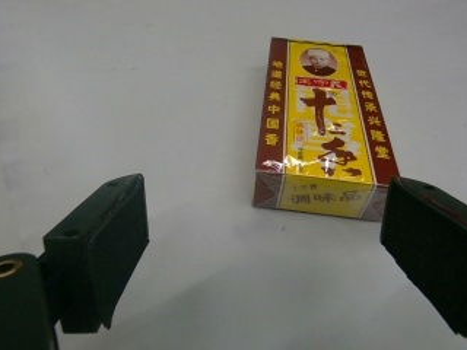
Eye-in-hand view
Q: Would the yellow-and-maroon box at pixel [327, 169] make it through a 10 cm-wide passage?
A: yep
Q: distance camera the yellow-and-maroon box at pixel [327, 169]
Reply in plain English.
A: The yellow-and-maroon box at pixel [327, 169] lies at roughly 12.7 cm from the camera.
